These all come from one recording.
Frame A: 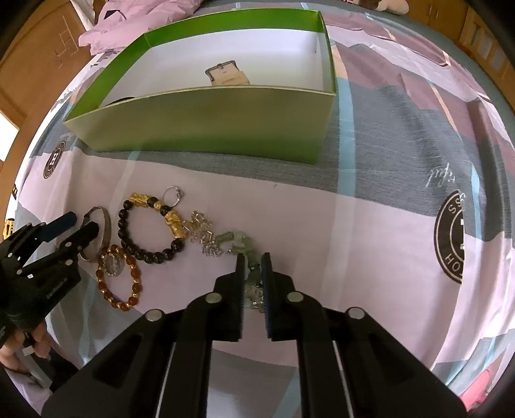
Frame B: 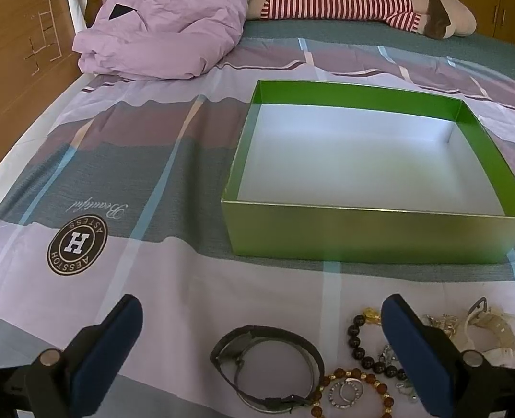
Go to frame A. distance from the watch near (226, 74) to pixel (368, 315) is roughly 16.5 cm
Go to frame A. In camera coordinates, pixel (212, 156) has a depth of 16.5 cm.
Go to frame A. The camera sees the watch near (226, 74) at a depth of 11.9 cm.
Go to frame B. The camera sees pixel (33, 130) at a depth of 45.2 cm.
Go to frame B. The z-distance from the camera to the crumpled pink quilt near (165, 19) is 52.2 cm.
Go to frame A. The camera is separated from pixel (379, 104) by 16.6 cm.
